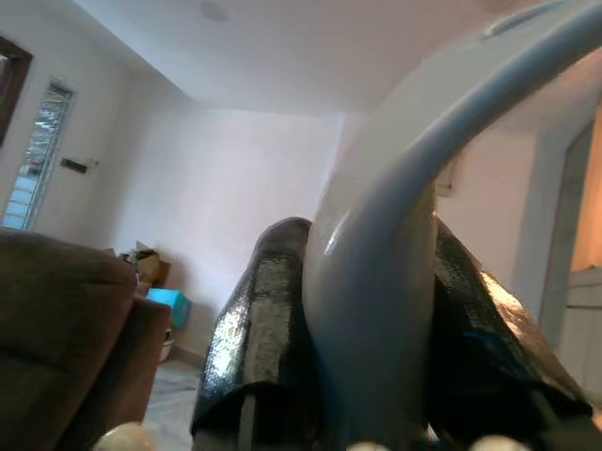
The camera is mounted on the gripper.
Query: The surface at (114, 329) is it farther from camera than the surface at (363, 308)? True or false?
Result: True.
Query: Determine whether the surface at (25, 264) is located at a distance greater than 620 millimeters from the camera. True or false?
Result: True.
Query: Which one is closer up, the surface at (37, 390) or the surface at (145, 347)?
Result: The surface at (37, 390).
